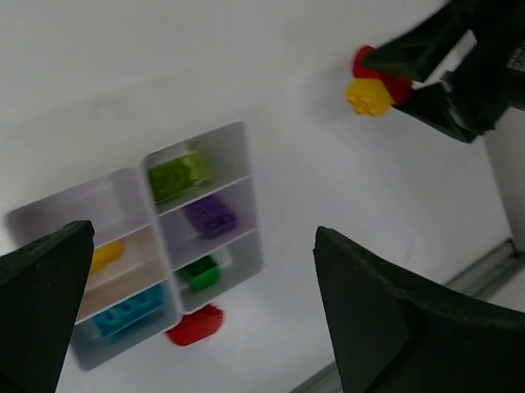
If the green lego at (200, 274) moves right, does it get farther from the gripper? nope
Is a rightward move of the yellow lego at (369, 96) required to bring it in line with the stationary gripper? nope
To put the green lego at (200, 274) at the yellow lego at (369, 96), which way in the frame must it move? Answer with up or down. up
